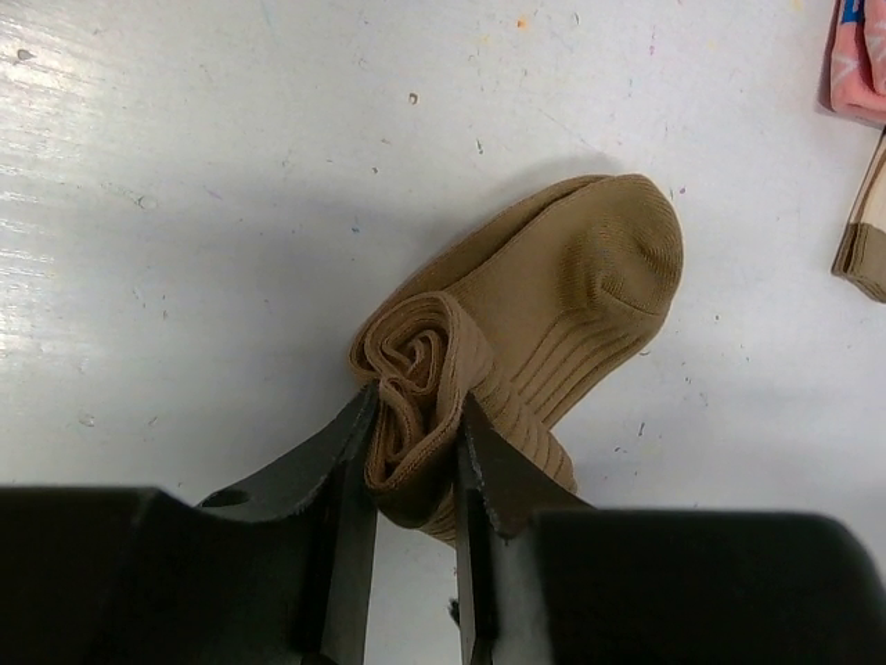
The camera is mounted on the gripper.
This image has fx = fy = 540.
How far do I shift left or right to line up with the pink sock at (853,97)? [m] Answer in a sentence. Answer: The left/right displacement of the pink sock at (853,97) relative to the tool tip is 0.185 metres to the right.
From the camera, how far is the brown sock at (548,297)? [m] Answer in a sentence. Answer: The z-distance from the camera to the brown sock at (548,297) is 0.177 metres.
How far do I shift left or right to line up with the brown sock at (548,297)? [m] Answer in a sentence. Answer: To be in line with the brown sock at (548,297), the fingertips should slide 0.041 metres to the right.
